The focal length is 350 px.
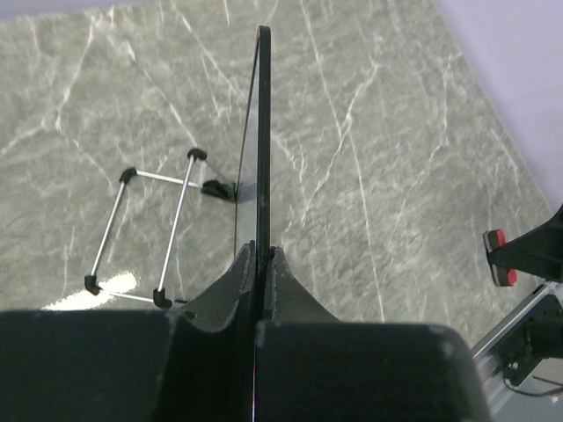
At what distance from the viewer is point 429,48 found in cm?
71.0

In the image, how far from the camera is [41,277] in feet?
1.240

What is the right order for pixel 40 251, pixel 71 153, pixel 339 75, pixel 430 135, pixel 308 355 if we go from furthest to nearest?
pixel 430 135 > pixel 339 75 > pixel 71 153 > pixel 40 251 > pixel 308 355

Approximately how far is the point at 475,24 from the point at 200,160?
0.699 m

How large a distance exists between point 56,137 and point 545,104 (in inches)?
34.56

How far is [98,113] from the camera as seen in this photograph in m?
0.443

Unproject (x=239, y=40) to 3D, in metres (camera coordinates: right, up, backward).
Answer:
(-0.065, 0.278, -0.549)

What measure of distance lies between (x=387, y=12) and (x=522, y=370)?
27.86 inches

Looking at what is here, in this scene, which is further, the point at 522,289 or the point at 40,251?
the point at 522,289

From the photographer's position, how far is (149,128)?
46.2 cm

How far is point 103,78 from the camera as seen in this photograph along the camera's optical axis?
1.497 ft

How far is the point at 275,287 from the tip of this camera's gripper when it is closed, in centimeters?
5.4

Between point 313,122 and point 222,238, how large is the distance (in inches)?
9.63

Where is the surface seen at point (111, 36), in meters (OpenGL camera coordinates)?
(-0.236, 0.247, -0.475)

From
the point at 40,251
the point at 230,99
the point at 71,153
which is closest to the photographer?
the point at 40,251

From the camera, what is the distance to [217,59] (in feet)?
1.725

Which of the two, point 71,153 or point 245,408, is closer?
point 245,408

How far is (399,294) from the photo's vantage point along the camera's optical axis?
0.536 metres

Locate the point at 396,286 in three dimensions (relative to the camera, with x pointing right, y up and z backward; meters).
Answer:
(0.182, -0.114, -0.538)

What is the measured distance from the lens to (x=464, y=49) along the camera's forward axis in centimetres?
75.4

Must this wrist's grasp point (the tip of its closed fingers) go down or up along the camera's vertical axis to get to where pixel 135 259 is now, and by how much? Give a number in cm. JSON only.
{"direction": "down", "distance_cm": 3.9}

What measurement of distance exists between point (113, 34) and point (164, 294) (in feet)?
1.202

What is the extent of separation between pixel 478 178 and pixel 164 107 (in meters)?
0.584

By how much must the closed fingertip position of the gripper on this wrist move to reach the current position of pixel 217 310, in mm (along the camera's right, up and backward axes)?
(-9, -5, 70)

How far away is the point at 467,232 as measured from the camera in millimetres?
619

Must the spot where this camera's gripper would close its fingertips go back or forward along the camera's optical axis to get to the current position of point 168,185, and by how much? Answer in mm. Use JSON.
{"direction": "forward", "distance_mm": 303}

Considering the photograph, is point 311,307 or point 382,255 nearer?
point 311,307
